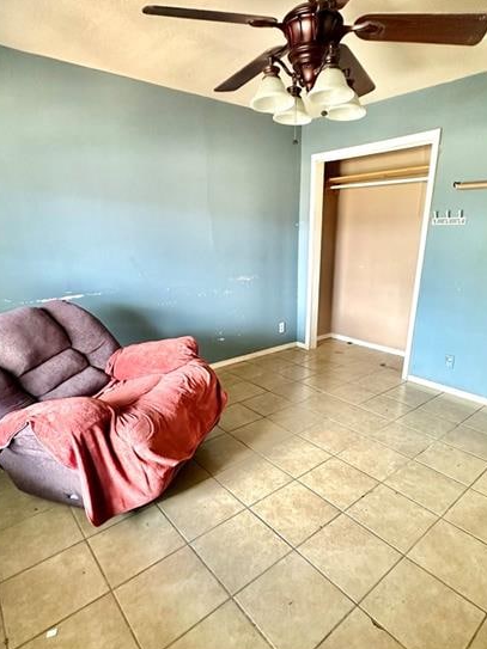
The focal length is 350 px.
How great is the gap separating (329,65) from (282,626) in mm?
2144

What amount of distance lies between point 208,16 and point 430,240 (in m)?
2.29

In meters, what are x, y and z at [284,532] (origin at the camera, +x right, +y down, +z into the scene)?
(0.20, 0.99, 1.56)

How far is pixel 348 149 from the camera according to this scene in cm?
340

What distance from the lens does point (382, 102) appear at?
309cm

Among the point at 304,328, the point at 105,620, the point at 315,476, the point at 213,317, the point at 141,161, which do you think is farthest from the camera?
the point at 304,328

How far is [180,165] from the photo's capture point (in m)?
3.16

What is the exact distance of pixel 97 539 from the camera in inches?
62.9

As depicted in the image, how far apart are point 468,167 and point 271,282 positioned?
2.02 m

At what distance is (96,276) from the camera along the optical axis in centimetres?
289

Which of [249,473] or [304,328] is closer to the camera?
[249,473]

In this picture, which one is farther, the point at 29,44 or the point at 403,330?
the point at 403,330

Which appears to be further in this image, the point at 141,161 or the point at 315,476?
the point at 141,161

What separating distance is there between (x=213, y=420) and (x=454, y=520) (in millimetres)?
1381

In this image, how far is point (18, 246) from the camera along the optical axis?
2603mm

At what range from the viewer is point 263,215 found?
372 cm

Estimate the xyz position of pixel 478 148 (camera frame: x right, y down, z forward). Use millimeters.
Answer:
(1736, -1272, 2560)

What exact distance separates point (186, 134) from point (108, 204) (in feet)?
3.02

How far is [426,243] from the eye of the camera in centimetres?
292

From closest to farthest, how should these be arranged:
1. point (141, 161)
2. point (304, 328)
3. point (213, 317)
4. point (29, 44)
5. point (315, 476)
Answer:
point (315, 476) < point (29, 44) < point (141, 161) < point (213, 317) < point (304, 328)

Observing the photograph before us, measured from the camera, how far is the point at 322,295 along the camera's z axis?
4511mm

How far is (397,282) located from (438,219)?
1.13 metres

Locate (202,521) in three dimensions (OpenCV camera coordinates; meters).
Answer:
(-0.19, 0.98, 1.66)
